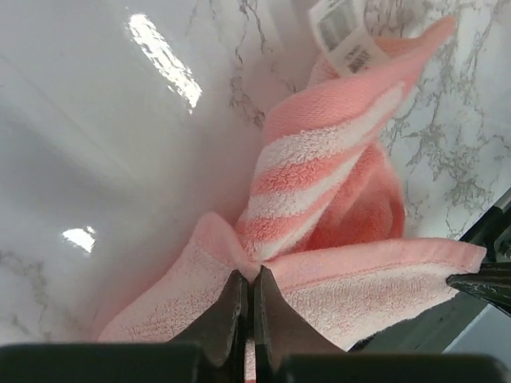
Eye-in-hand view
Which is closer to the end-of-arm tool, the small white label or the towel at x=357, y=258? the towel
